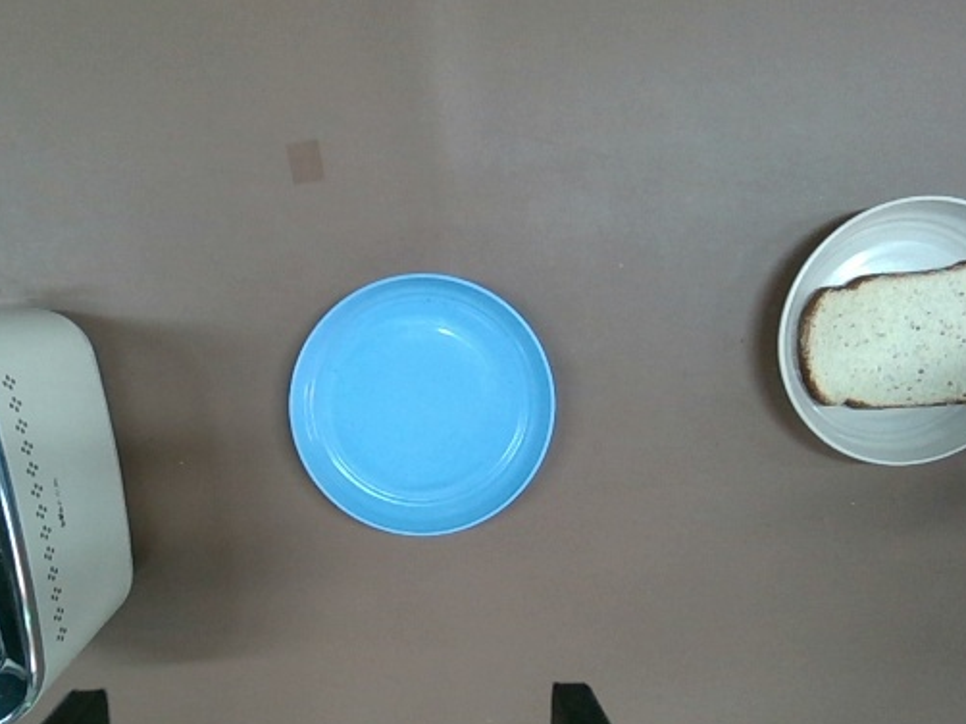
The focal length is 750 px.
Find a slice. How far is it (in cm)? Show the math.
Location: (888, 339)
Endpoints: (890, 273), (899, 406)
Size in the image = √((899 − 890)² + (406 − 273)²) = 133 px
Real size ≈ 10.0 cm
Depth = focal length × real size ÷ size in the image = 750 × 10.0 ÷ 133 = 56.4 cm
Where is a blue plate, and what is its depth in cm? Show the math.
Location: (422, 403)
Endpoints: (289, 404), (553, 404)
Size in the image = 553 − 289 = 264 px
Real size ≈ 19.9 cm
Depth = focal length × real size ÷ size in the image = 750 × 19.9 ÷ 264 = 56.5 cm
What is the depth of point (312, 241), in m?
0.564
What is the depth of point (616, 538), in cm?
60.1
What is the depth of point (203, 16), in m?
0.537
